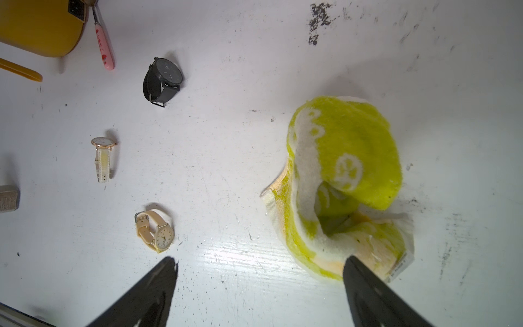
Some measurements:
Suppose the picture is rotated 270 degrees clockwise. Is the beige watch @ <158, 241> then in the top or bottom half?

bottom

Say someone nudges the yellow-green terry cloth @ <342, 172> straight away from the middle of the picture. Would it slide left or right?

right

